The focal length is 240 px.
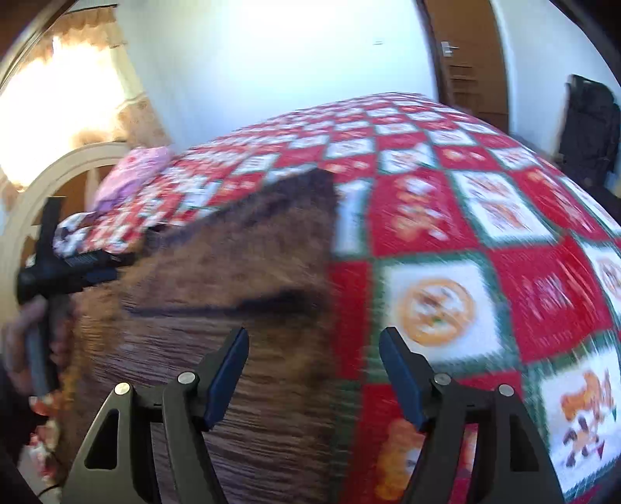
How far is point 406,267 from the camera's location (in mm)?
173

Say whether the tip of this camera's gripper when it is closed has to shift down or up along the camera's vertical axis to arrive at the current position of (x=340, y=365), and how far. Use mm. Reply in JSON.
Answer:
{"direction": "down", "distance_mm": 23}

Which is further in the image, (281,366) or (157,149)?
(157,149)

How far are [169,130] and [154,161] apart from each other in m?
1.003

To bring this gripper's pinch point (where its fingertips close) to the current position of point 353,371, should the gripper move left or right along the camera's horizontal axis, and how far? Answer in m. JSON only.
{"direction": "right", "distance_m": 0.023}

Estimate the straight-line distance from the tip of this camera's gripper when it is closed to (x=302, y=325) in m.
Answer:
0.029

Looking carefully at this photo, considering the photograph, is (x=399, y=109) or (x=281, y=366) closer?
(x=281, y=366)

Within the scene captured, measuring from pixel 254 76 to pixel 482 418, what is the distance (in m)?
2.496

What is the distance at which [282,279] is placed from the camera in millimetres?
193

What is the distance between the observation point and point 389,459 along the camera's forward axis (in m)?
0.088

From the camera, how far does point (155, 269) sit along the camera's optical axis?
0.859ft

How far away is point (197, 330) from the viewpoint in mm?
182

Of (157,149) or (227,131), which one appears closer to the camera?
(157,149)

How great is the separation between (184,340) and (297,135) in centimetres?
57.2

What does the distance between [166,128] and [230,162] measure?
1.965m

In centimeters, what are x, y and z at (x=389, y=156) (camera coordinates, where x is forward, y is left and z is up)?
(32.8, -11.8, 17.2)

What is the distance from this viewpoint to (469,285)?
14.2 cm

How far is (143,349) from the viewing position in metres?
0.180

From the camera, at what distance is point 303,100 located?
1807mm

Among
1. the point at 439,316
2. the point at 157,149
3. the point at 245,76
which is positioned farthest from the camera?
the point at 245,76

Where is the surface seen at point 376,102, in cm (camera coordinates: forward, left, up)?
(65.9, -22.0, 56.7)

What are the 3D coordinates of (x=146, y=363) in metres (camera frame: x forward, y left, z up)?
(0.168, 0.154, -0.090)

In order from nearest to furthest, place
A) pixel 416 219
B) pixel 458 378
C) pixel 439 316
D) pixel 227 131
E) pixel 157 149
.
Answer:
1. pixel 458 378
2. pixel 439 316
3. pixel 416 219
4. pixel 157 149
5. pixel 227 131

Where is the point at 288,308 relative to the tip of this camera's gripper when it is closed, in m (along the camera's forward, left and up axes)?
(0.042, 0.019, 0.006)

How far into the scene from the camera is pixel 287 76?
1.640 m

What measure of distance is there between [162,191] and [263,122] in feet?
2.320

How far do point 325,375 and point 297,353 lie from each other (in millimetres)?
24
